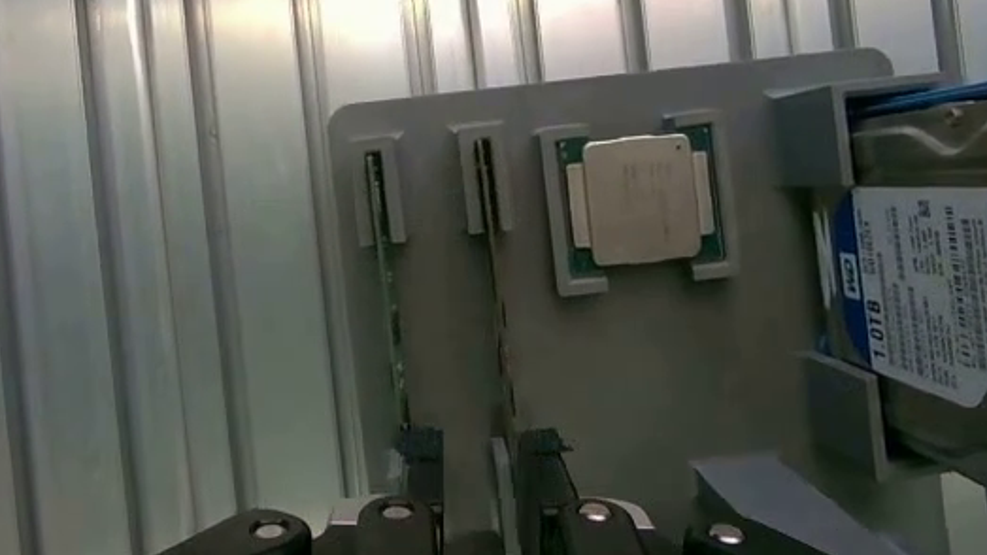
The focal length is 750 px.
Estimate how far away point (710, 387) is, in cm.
26.6
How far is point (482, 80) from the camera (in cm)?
27.5
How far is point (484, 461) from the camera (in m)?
0.262
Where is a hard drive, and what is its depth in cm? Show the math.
Location: (942, 223)
Opposite edges: (934, 91), (934, 459)
Apparent size = 459 - 91 = 368 px
Physical size ~ 10.6 cm
Distance = focal length * physical size / apparent size = 750 * 10.6 / 368 = 21.6 cm
